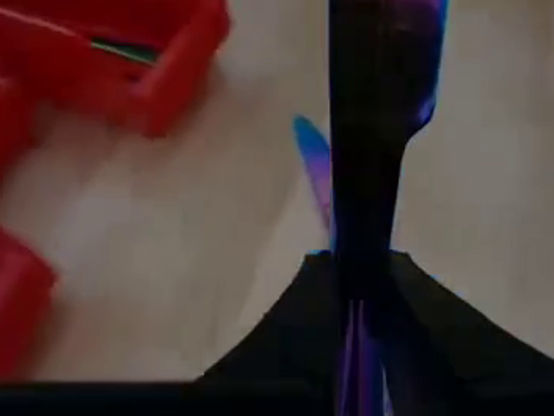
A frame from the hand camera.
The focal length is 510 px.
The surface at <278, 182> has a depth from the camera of 31.2 cm.
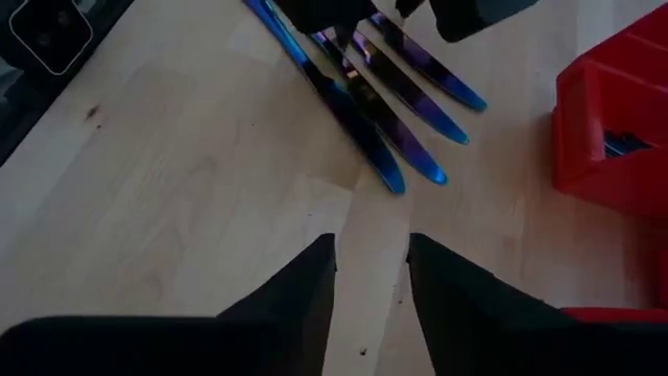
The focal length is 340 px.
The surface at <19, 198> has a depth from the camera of 19.3 cm.
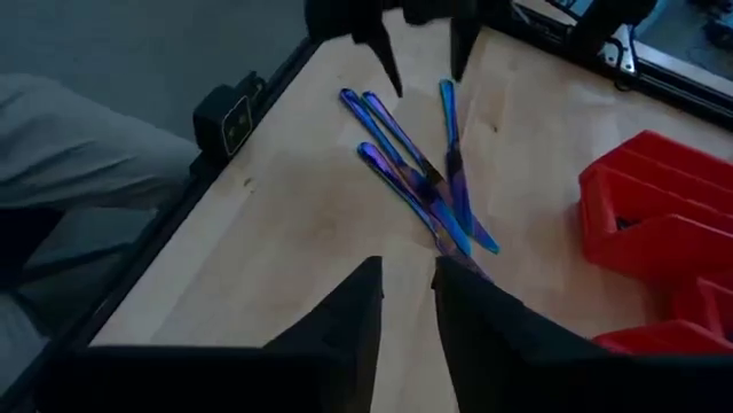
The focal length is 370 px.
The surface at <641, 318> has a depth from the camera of 35.4 cm.
